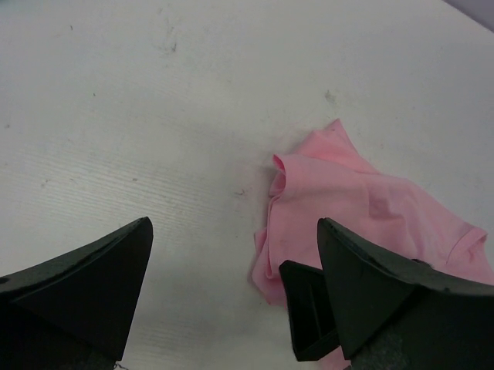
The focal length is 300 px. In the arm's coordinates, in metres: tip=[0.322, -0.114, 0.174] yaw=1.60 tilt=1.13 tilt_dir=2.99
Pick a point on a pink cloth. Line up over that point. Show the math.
Pink cloth: at (323, 180)
Where the gripper would land: (184, 237)
Gap right in the picture ≈ 0.116 m
Gap up in the picture ≈ 0.054 m
Picture right, in the arm's axes = (cos(yaw), sin(yaw)) = (cos(1.60), sin(1.60)) = (-0.029, 1.000)
Picture up, in the arm's axes = (-sin(yaw), cos(yaw)) = (-1.000, -0.029)
Move = gap right * picture right + gap up * picture up = 0.116 * (-0.029, 1.000) + 0.054 * (-1.000, -0.029) = (-0.057, 0.114) m
Goal = tip + move = (0.322, -0.114) + (-0.057, 0.114) = (0.265, 0.000) m
Distance to move = sqrt((-0.057)^2 + 0.114^2) = 0.127 m
Lined up before the move (within 0.02 m)? 0.127 >= 0.02, so no
